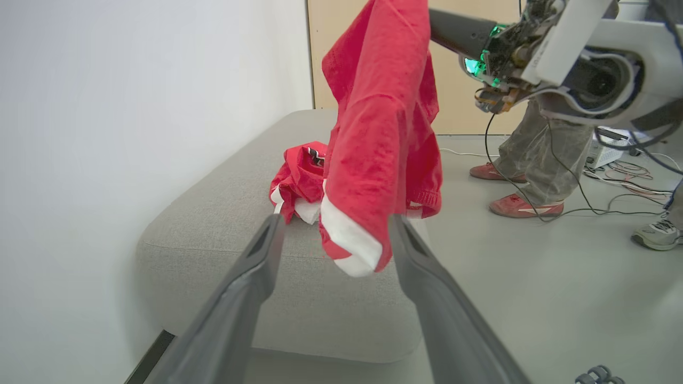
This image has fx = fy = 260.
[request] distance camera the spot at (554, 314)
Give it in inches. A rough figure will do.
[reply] 24 in
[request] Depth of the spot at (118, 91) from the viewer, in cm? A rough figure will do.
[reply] 45 cm
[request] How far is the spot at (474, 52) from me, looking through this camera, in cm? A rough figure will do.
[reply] 18 cm
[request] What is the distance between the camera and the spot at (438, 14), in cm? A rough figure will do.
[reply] 18 cm
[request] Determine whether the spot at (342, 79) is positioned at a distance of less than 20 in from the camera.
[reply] yes
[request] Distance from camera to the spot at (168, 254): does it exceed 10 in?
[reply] yes
